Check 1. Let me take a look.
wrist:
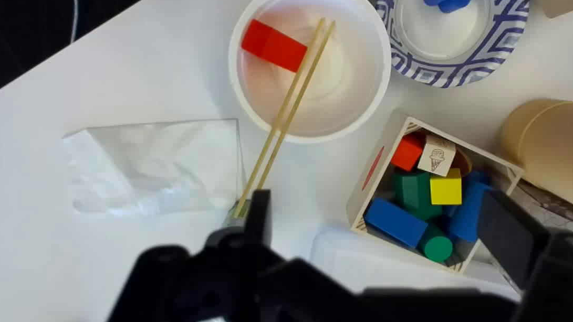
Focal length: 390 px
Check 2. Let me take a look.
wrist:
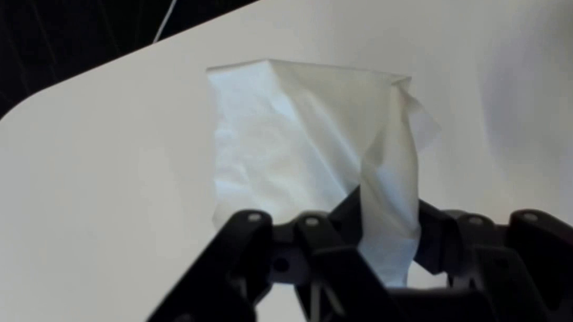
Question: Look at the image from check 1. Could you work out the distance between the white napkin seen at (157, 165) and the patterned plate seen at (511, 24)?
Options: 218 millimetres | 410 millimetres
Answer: 410 millimetres

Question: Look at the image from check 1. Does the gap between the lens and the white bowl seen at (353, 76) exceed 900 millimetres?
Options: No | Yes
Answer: No

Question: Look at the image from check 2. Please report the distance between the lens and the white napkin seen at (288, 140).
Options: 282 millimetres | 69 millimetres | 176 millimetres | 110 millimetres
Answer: 176 millimetres

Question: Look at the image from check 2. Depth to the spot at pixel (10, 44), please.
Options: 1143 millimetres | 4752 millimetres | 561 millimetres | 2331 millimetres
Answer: 1143 millimetres

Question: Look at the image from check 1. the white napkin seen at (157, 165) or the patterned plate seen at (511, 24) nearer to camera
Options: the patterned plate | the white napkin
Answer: the patterned plate

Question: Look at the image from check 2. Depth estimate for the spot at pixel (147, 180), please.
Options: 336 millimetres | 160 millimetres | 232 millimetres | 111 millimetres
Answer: 336 millimetres

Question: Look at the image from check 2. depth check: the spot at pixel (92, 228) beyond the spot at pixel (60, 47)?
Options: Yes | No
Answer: No

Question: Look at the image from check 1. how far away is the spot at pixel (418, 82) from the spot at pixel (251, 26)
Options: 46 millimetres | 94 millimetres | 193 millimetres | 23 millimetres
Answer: 193 millimetres

